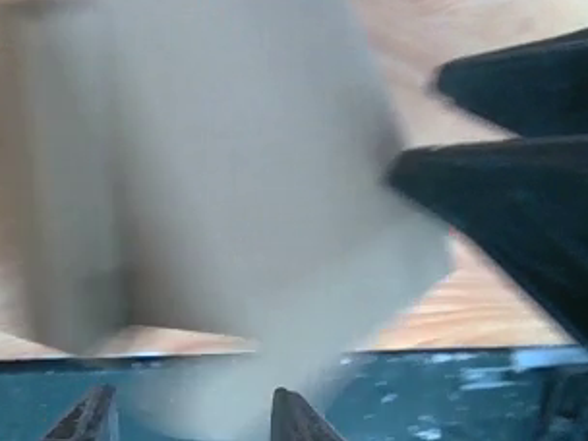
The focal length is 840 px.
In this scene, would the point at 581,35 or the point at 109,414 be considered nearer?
the point at 109,414

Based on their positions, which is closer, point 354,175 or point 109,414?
point 109,414

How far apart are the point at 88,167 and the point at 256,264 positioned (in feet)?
0.15

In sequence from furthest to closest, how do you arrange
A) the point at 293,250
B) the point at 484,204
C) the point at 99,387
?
the point at 484,204 → the point at 293,250 → the point at 99,387

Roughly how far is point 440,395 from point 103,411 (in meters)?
0.34

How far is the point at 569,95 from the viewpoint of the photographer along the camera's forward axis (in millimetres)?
267

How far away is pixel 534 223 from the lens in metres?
0.24

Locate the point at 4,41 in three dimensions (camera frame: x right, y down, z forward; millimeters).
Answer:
(-79, -49, 225)

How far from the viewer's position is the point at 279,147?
8.91 inches

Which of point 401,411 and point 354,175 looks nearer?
point 354,175

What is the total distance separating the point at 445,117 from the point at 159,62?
20.7cm

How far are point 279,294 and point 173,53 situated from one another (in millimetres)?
66

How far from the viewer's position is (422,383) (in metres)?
0.42

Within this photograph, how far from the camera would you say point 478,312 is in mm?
452

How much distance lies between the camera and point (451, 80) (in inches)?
10.97

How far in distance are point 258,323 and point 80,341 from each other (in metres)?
0.04

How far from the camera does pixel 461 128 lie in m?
0.40

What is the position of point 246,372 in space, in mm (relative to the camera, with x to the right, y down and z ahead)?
(-12, 37, 199)

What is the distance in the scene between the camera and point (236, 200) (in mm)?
210

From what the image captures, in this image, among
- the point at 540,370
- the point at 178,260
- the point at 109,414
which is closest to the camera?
the point at 109,414

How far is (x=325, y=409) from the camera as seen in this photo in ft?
1.21

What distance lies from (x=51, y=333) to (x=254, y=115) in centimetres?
7.7

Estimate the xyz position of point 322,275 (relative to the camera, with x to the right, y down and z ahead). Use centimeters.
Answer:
(0.7, 1.5, 22.4)
